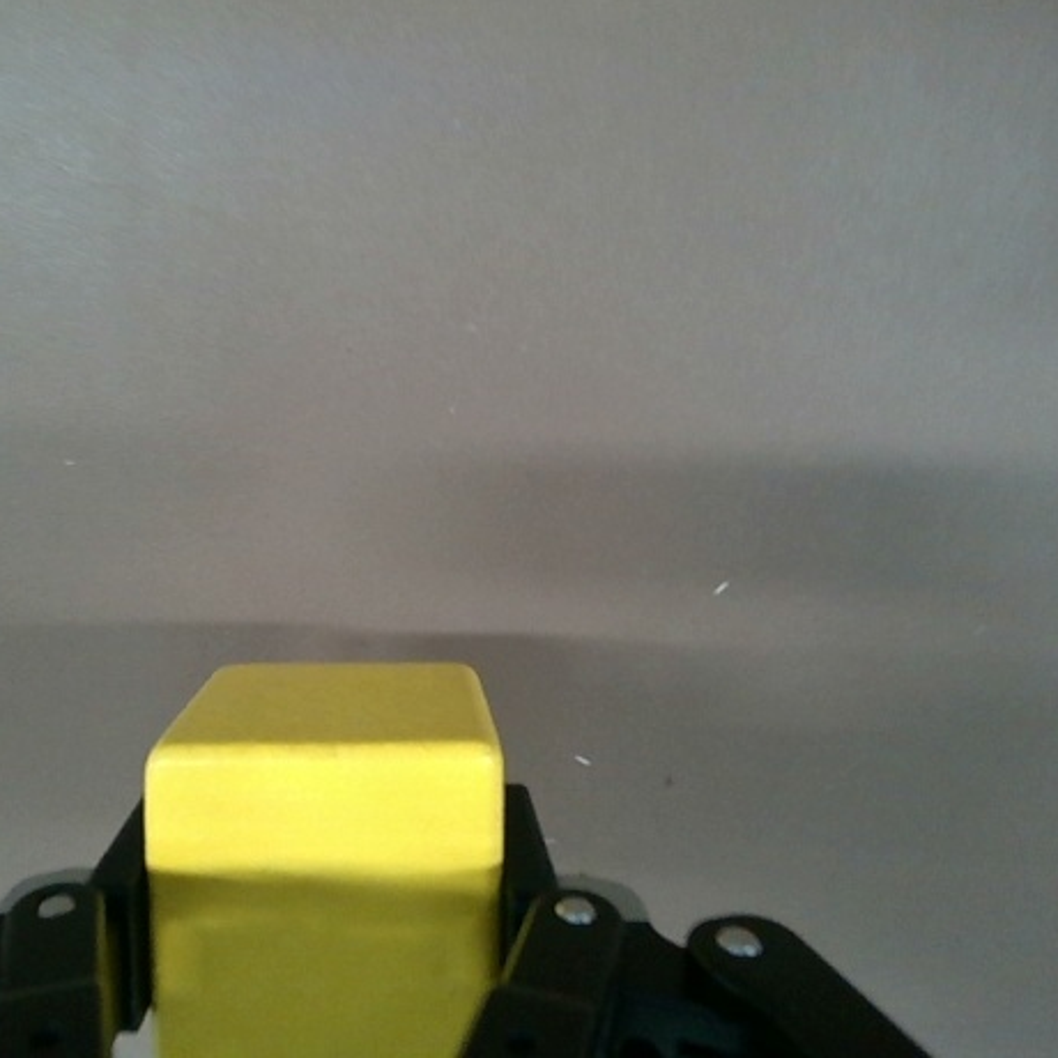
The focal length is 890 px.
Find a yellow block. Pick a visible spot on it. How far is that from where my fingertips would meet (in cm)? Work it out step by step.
Where the fingertips would meet: pixel (345, 833), depth ≈ 16.4 cm
Yellow block: pixel (330, 799), depth ≈ 12.6 cm
Ahead = object depth − fingertip depth = 12.6 − 16.4 = -3.8 cm
Right of the fingertips ≈ 0.0 cm
Down from the fingertips ≈ -1.9 cm
Total distance = √(ahead² + right² + down²) = √((-3.8)² + 0.0² + (-1.9)²) = 4.2 cm
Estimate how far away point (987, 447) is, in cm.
20.5
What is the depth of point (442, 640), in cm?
22.0
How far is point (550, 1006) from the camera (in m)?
0.091
